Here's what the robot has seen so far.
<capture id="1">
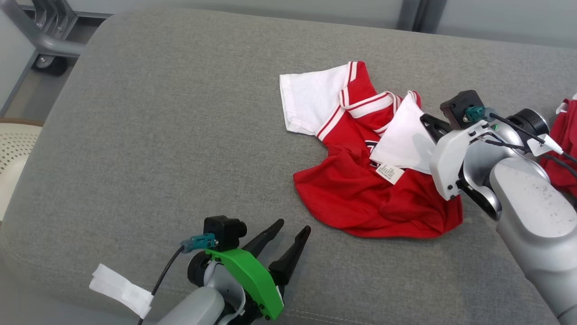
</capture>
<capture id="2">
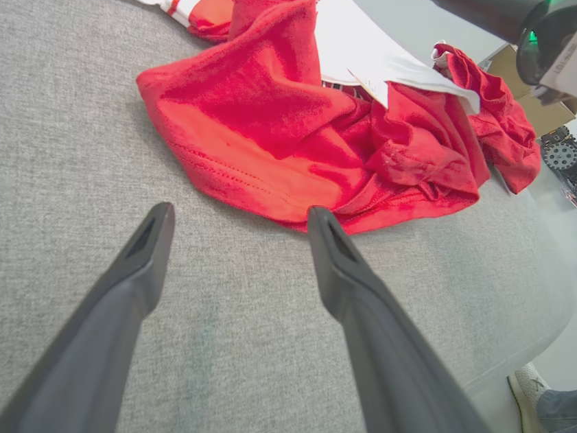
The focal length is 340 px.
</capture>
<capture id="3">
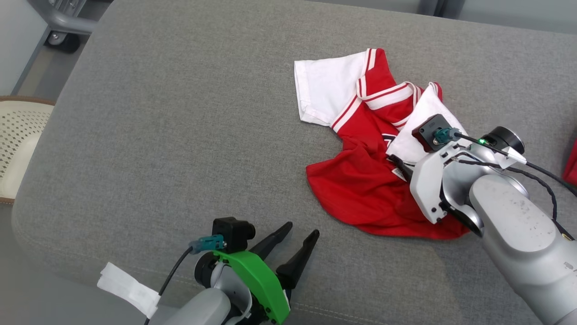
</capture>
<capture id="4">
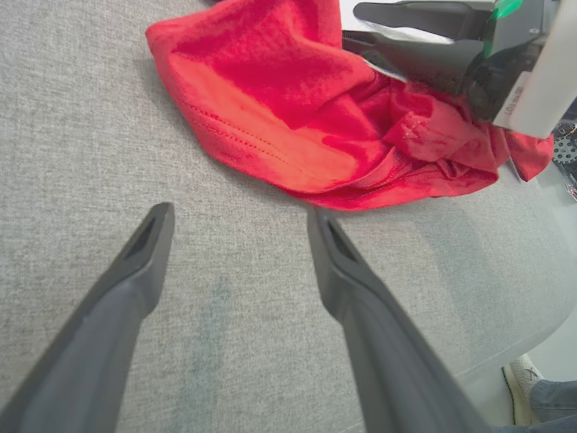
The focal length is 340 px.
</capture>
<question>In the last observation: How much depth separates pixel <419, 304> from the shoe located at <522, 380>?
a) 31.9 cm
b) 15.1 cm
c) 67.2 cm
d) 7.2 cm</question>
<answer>c)</answer>
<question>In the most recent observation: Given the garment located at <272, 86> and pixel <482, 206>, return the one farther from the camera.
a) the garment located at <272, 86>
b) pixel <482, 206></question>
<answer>b)</answer>
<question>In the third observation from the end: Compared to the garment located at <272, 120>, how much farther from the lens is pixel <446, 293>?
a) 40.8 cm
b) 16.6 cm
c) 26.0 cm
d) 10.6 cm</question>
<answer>d)</answer>
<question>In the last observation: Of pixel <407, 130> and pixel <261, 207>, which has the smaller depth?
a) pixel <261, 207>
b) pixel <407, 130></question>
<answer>a)</answer>
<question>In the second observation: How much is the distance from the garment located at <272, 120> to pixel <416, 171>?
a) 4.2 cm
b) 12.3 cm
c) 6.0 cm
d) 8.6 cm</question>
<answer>d)</answer>
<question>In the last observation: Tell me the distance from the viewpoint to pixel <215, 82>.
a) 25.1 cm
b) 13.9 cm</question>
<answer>b)</answer>
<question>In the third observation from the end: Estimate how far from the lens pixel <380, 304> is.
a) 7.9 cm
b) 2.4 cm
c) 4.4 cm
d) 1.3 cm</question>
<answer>a)</answer>
